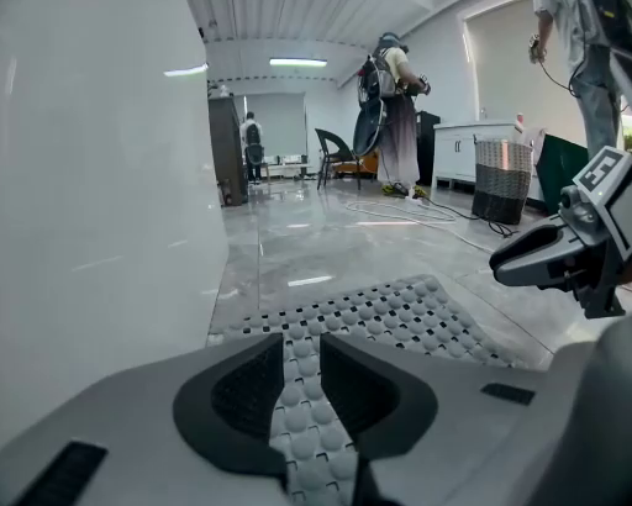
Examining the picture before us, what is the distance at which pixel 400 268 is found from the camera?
1.385 ft

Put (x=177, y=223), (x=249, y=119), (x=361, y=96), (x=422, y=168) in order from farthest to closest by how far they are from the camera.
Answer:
(x=249, y=119), (x=422, y=168), (x=361, y=96), (x=177, y=223)

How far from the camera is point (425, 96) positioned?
7.403 ft

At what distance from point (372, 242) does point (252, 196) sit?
143.1 centimetres

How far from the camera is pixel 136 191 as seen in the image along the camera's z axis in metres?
0.122

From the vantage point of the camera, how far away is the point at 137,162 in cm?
12.0

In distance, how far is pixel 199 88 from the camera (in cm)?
27.5

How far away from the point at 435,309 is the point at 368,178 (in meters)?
3.840

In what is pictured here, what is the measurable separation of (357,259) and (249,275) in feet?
0.861

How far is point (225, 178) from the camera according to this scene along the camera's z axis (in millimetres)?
1131

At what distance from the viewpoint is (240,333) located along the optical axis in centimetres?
25.1

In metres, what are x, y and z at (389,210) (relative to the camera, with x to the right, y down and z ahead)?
(0.402, -0.230, 0.973)

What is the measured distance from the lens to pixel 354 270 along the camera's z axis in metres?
0.420

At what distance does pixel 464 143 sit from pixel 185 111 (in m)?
2.496

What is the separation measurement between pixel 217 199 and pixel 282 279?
28.3 cm

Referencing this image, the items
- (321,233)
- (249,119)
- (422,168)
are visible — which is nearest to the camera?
(321,233)

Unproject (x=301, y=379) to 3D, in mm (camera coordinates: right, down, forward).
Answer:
(-15, 147, 194)

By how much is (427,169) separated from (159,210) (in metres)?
3.119

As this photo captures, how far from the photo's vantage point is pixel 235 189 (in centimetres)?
118.4

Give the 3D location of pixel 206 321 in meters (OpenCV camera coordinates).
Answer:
(-0.170, 0.110, 0.259)

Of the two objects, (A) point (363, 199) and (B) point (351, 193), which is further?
(B) point (351, 193)

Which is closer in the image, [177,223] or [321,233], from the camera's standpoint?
[177,223]

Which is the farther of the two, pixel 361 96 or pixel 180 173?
pixel 361 96
